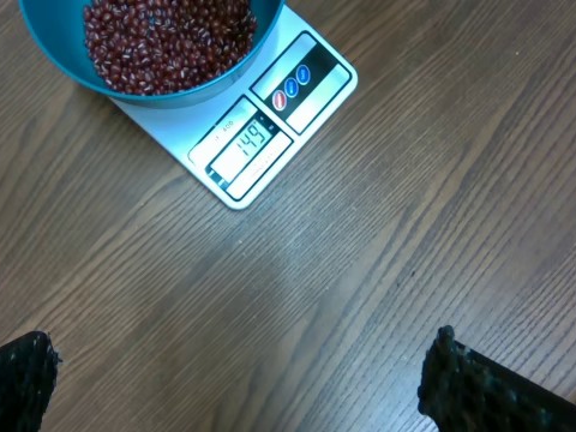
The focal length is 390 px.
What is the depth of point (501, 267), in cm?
31.9
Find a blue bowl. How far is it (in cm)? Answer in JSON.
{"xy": [64, 52], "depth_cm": 25.4}
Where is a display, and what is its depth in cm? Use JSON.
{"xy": [256, 136], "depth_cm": 31.2}
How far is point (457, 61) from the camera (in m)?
0.33
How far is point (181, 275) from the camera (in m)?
0.32
